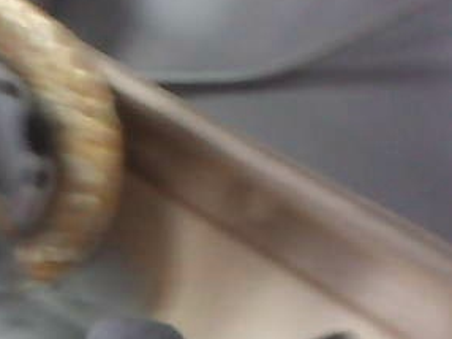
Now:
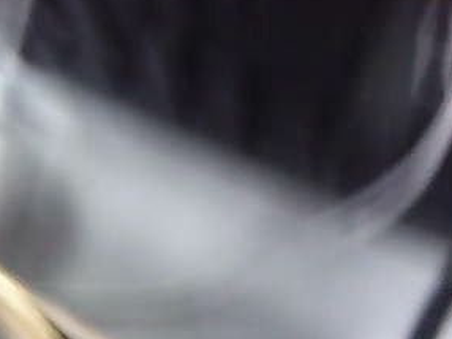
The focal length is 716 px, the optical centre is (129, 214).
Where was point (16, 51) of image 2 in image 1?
out of view
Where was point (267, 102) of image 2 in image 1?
out of view
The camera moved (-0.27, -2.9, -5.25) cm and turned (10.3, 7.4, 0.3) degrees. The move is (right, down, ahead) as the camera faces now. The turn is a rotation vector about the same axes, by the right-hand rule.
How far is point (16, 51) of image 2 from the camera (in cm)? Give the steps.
Same point in image 1: out of view, so can't triangulate
Depth by eye ≈ 24.0 cm
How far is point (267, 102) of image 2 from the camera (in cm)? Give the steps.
Same point in image 1: out of view, so can't triangulate
Depth by eye ≈ 21.1 cm
